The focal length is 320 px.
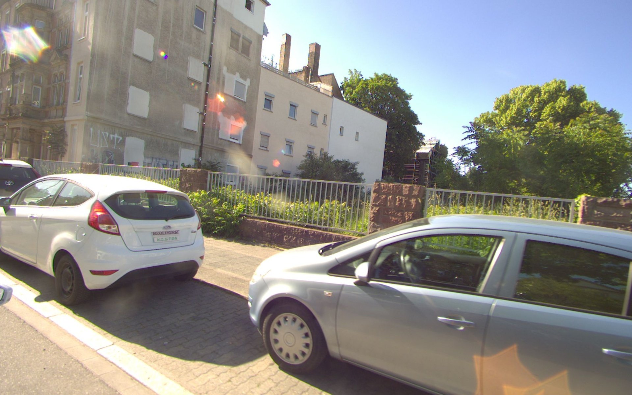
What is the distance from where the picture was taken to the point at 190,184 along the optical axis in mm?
9922

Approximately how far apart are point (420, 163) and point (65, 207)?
183 ft

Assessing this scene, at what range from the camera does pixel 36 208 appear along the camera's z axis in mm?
4371

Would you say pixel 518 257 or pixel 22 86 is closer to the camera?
pixel 518 257

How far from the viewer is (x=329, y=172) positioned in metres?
13.8

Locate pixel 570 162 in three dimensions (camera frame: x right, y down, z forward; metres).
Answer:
(9.67, -1.60, 12.41)

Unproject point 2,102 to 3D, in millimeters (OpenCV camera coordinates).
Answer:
(-27921, -8832, 28768)

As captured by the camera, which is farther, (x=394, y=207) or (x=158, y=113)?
(x=158, y=113)

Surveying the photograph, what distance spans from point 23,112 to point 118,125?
302 inches

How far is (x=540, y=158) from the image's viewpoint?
12.9m

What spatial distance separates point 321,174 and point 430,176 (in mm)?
50662

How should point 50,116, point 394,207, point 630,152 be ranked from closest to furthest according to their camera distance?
point 394,207, point 630,152, point 50,116

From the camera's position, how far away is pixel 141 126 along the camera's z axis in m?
21.6

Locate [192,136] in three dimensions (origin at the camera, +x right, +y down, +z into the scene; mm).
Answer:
(-9594, -5130, 24878)

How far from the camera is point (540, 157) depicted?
1280cm

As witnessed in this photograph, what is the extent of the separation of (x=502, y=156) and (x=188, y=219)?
58.1 feet

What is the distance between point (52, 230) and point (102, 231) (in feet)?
2.70

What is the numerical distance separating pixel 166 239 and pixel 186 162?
22.3 metres

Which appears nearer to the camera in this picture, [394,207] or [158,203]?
[158,203]

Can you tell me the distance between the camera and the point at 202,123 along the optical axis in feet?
83.9

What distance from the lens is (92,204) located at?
3.76m

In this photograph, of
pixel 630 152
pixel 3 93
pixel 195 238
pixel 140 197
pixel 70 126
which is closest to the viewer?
pixel 140 197

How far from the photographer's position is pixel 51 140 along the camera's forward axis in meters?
22.5
